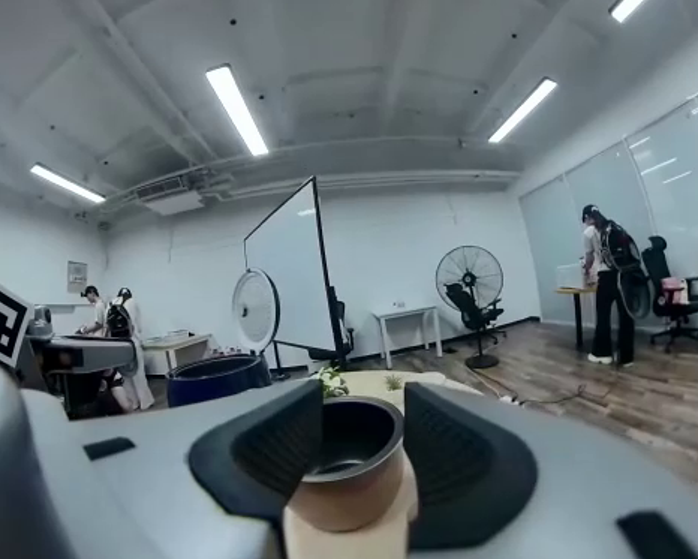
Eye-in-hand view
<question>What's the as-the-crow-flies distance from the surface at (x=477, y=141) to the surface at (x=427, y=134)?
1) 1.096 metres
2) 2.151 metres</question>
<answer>1) 1.096 metres</answer>
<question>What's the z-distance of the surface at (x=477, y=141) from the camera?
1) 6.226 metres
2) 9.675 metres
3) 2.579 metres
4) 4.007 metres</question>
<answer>3) 2.579 metres</answer>
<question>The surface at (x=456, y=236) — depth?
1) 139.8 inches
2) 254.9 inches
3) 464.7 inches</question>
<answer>1) 139.8 inches</answer>
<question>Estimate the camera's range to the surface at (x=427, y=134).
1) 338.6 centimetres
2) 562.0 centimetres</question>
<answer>1) 338.6 centimetres</answer>
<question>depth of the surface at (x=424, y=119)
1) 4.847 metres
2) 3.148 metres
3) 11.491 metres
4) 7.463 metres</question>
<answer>2) 3.148 metres</answer>
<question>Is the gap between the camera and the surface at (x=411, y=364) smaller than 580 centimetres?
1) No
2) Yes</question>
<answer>2) Yes</answer>
